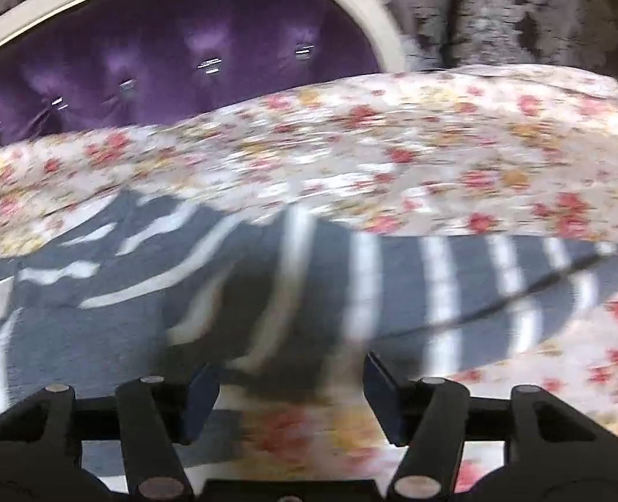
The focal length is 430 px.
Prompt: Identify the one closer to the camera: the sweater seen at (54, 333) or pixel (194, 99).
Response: sweater seen at (54, 333)

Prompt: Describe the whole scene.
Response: A dark blue-grey garment with white stripes lies spread out on a floral fabric with red, pink and yellow flowers. Behind it is a tufted purple panel with a pale curved frame, next to a patterned grey surface. Black gripper parts are visible along the bottom edge.

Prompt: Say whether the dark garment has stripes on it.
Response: Yes, the dark garment has white stripes.

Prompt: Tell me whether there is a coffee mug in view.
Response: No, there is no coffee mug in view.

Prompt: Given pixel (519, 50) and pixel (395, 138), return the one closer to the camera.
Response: pixel (395, 138)

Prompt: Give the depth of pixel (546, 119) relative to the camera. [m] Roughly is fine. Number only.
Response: 0.38

